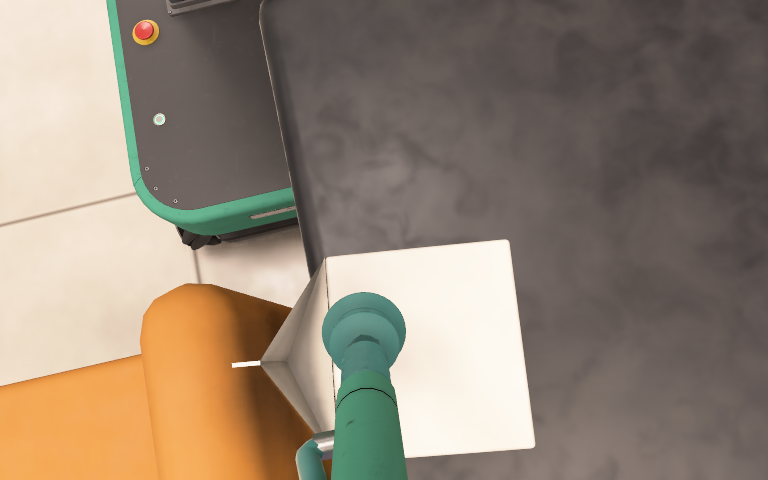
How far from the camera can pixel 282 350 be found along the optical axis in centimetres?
30.4

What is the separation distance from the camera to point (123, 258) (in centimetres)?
121.7

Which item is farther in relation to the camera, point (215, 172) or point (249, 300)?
point (215, 172)

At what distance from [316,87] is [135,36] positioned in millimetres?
734

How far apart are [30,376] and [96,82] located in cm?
64.2

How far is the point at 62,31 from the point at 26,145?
0.905ft

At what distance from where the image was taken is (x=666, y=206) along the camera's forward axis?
399 millimetres

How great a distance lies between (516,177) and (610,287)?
9.8 cm

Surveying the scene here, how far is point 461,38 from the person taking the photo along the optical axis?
43.3 cm

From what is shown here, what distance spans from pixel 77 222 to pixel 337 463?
4.203 ft

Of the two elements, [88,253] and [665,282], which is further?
[88,253]

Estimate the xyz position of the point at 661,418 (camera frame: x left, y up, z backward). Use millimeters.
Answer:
(-178, -115, -375)

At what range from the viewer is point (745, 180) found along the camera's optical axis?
1.307ft

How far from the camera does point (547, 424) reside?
379 millimetres

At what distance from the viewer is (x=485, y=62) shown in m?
0.43

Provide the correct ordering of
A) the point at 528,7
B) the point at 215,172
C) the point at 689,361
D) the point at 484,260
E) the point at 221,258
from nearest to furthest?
the point at 484,260 → the point at 689,361 → the point at 528,7 → the point at 215,172 → the point at 221,258

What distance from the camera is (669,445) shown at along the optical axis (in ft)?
1.22

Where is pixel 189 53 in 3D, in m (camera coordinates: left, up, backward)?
(0.334, 0.320, -1.002)

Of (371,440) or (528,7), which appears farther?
(528,7)

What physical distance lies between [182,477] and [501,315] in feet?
0.61

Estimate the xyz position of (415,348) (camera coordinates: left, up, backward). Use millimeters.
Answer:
(-15, -51, -277)

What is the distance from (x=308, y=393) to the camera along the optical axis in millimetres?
297

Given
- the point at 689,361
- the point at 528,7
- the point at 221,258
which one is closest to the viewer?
the point at 689,361
